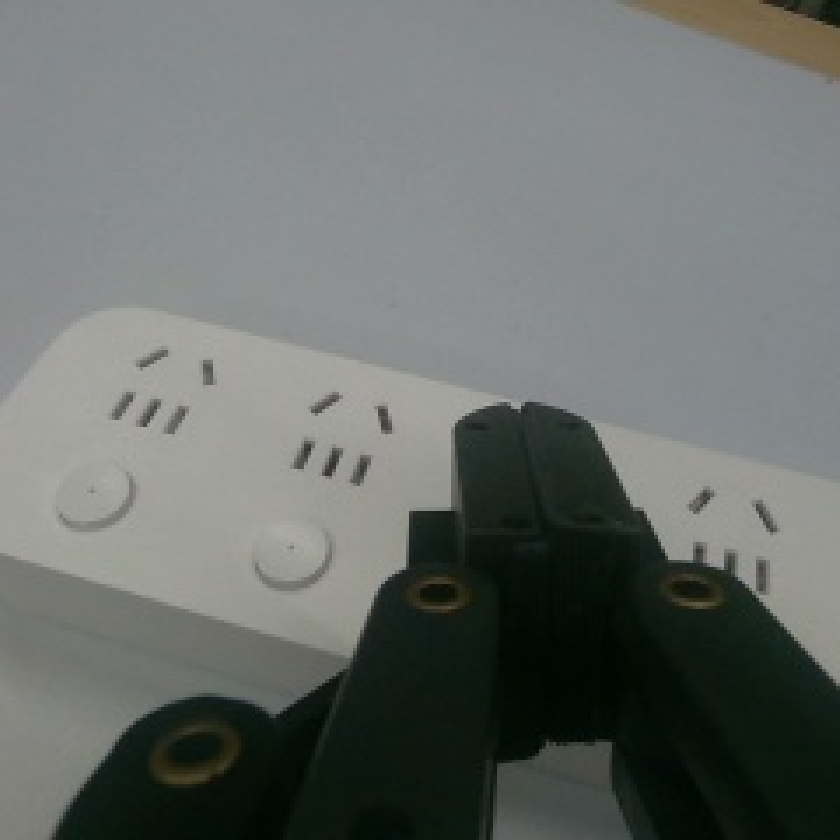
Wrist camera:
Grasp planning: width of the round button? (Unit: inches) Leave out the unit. 0.6
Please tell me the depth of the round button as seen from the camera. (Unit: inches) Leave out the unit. 5.8
